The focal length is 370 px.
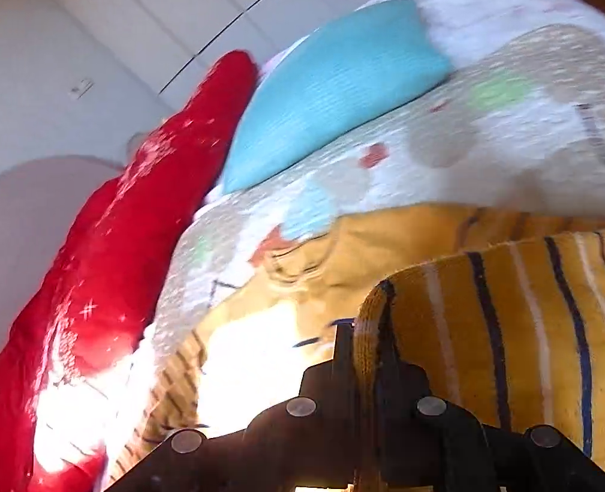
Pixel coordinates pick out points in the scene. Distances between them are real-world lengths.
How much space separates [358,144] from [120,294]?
532 mm

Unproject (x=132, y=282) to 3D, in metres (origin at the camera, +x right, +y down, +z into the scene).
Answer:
(-0.350, 0.075, 0.698)

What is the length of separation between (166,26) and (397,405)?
2.357m

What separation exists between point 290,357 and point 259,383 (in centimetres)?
5.8

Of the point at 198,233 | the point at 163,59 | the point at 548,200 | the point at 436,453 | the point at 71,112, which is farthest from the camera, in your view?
the point at 163,59

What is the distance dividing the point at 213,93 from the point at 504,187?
0.950m

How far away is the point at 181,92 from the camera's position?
2195 mm

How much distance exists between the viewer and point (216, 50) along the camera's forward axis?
1949 millimetres

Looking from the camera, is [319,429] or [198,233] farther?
[198,233]

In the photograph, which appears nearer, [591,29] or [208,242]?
[591,29]

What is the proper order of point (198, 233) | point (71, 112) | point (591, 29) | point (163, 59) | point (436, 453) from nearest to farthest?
1. point (436, 453)
2. point (591, 29)
3. point (198, 233)
4. point (71, 112)
5. point (163, 59)

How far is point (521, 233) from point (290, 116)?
38.7 cm

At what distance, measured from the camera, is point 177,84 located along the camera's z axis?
214.9cm

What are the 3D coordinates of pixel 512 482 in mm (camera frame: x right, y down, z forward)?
(42, 51, 56)

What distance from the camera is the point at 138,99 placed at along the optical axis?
2076 millimetres

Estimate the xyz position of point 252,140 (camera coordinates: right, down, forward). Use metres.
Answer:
(-0.085, -0.172, 0.588)

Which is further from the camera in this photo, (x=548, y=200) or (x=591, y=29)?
(x=591, y=29)

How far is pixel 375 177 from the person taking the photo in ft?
1.470

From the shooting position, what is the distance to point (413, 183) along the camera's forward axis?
1.297 ft

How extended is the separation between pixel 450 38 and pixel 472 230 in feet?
1.462

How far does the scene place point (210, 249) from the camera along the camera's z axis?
2.161 feet

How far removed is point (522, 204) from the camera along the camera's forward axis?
0.927 ft

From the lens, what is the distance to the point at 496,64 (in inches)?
15.58
